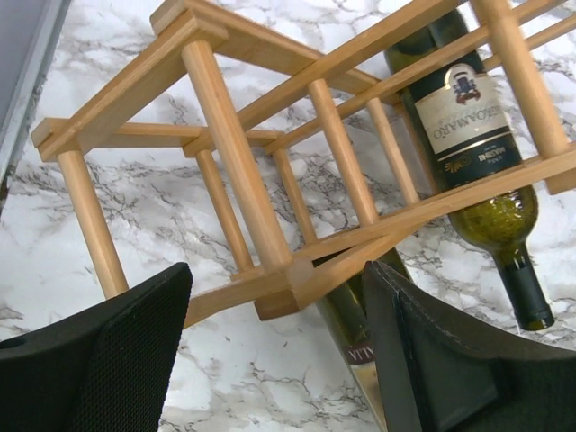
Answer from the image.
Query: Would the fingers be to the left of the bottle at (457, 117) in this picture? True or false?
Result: true
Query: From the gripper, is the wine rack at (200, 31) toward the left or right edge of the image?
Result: left
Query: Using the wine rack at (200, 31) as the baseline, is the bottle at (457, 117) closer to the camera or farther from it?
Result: farther
